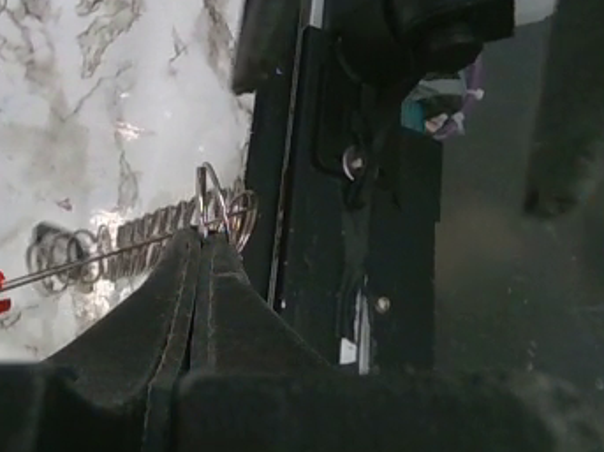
The scene depth at point [66, 37] is 39.8 cm.
Straight-line distance, point [39, 25] to point [231, 187]: 15.4 cm.
Point [231, 187] lies at roughly 44.0 cm from the camera.
Of point [76, 111] and point [340, 347], the more distant from the viewpoint is point [340, 347].
The 3D distance between point [66, 37] and point [309, 250] comes to 20.6 cm.
The scene depth at point [309, 250] is 46.3 cm.
The camera sees point [471, 150] at a depth of 56.1 cm.
